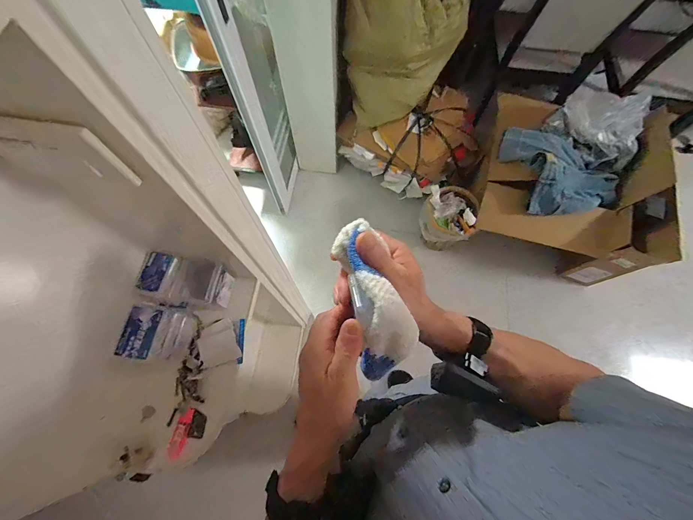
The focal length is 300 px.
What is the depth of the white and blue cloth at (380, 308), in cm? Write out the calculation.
Edge pixels: (354, 219), (392, 369)
Real span ≈ 15.1 cm
Span in the image = √((392 − 354)² + (369 − 219)²) = 155 px
Distance = focal length × real span / span in the image = 300 × 15.1 / 155 = 29.2 cm
